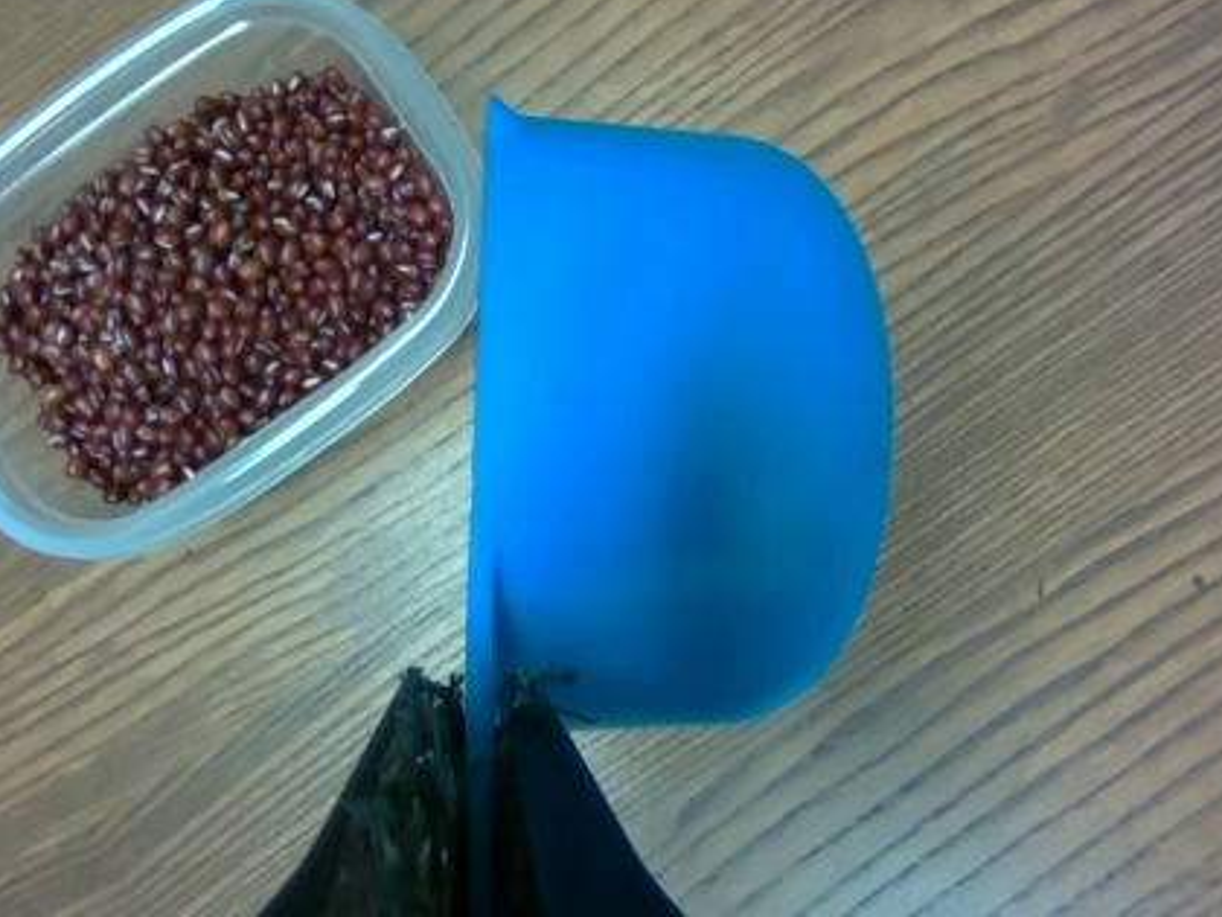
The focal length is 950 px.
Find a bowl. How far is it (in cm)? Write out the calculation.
Location: (266, 27)
Endpoints: (57, 95), (321, 453)
Size in pixels = √((321 - 57)² + (453 - 95)²) = 445 px
True size ≈ 12.0 cm
Distance from the camera = focal length · true size / size in pixels = 950 · 12.0 / 445 = 25.6 cm
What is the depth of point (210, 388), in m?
0.26
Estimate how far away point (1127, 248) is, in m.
0.28
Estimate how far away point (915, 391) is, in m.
0.29
